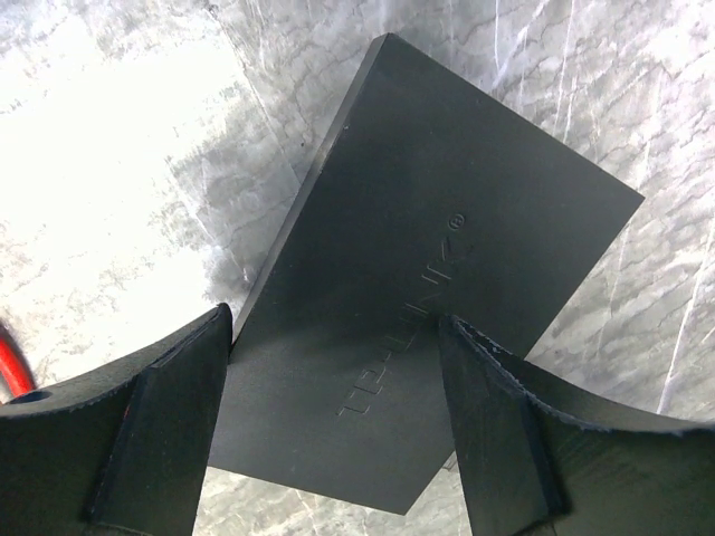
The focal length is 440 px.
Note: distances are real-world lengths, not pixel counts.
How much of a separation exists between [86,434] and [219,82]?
0.11m

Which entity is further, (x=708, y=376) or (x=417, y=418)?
(x=708, y=376)

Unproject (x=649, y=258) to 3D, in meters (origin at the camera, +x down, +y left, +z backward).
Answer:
(-0.005, -0.123, -0.182)

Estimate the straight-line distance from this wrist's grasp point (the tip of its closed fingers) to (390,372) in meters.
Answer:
0.03

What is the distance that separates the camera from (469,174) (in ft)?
0.42

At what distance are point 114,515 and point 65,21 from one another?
0.13 metres

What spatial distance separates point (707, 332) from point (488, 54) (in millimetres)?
169

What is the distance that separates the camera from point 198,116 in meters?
0.14

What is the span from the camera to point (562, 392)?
8.2cm

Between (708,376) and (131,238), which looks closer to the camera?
(131,238)

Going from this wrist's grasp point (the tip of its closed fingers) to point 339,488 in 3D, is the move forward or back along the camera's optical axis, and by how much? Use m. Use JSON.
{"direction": "forward", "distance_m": 0.027}

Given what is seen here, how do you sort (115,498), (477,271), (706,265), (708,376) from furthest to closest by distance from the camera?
(708,376) > (706,265) > (477,271) > (115,498)

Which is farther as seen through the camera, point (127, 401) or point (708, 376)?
point (708, 376)

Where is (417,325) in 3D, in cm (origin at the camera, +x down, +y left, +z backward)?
(1.9, -2.1, -14.9)

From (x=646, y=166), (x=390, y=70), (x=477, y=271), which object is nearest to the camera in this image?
(x=390, y=70)

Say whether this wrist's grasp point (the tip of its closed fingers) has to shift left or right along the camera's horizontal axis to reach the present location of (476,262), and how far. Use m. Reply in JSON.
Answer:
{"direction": "right", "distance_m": 0.045}

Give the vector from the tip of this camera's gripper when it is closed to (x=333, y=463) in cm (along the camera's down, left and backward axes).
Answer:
(5.8, 0.3, -2.1)

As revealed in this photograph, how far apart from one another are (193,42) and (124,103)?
0.03m

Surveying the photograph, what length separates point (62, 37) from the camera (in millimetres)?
124

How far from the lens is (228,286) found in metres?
0.16

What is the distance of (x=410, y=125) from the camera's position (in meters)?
0.12

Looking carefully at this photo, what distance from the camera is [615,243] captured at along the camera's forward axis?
0.18 m

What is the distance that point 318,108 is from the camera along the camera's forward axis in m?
0.14

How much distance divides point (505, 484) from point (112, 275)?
14.1 centimetres

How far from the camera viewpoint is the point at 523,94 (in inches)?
5.81

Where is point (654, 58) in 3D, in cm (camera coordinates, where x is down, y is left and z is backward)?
(-7.3, -10.2, -14.8)

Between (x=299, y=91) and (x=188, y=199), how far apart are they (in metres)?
0.05
